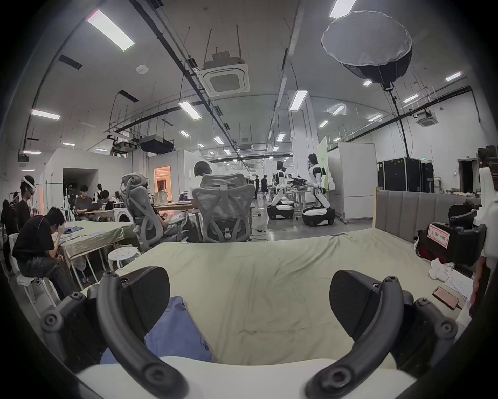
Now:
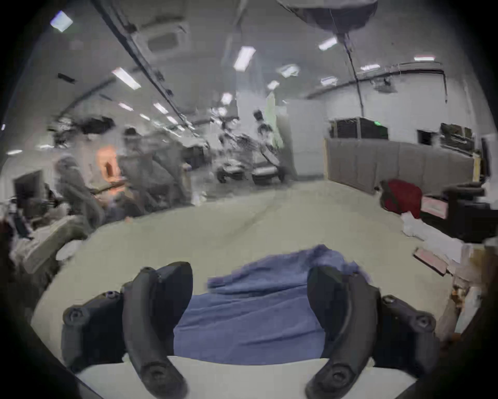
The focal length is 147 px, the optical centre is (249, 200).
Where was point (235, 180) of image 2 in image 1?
[285, 218]
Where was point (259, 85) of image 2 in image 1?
[312, 126]
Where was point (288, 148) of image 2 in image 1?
[339, 191]
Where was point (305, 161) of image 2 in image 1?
[354, 205]
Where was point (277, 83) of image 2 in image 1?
[327, 122]
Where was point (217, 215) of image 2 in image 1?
[280, 254]
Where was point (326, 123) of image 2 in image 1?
[375, 167]
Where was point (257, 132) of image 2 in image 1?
[311, 174]
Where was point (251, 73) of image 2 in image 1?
[304, 114]
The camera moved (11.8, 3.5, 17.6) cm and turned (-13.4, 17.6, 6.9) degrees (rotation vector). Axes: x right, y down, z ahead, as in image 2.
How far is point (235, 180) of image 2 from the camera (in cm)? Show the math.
Match in image 1: (285, 218)
Lens distortion: small
With the camera's turn undone = (285, 218) rotated by (13.4, -17.6, -6.9) degrees = (239, 182)
Shift in x = 239 - 235 = 4 px, too small to triangulate
Depth by eye ≈ 366.7 cm
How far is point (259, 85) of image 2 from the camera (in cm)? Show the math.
Match in image 1: (312, 126)
Lens distortion: too large to triangulate
Depth by eye ≈ 480.6 cm
